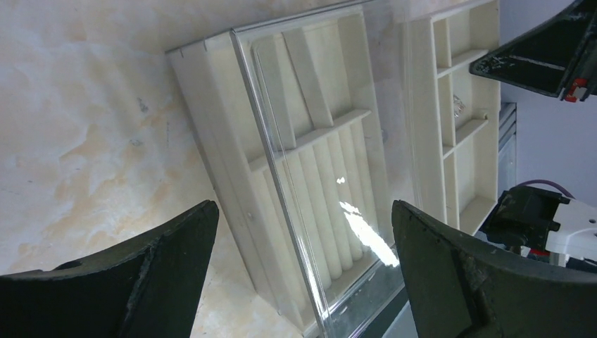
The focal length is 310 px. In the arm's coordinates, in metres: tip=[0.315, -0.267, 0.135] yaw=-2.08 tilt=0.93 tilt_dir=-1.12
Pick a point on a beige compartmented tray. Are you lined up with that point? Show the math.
Beige compartmented tray: at (457, 33)
Where the gripper would land if lowered vertically: (242, 185)
Error right in the picture ≈ 0.211 m
Error up in the picture ≈ 0.126 m
Picture right, in the arm's axes = (cos(yaw), sin(yaw)) = (cos(-2.08), sin(-2.08)) = (-0.487, -0.873)
Picture up, in the arm's axes = (-sin(yaw), cos(yaw)) = (0.873, -0.487)
Move = error right * picture right + error up * picture up = 0.211 * (-0.487, -0.873) + 0.126 * (0.873, -0.487) = (0.007, -0.246) m
Goal = tip + move = (0.315, -0.267) + (0.007, -0.246) = (0.322, -0.513) m
Length of the move = sqrt(0.007^2 + (-0.246)^2) = 0.246 m
Lined up (within 0.02 m)? 0.246 >= 0.02, so no
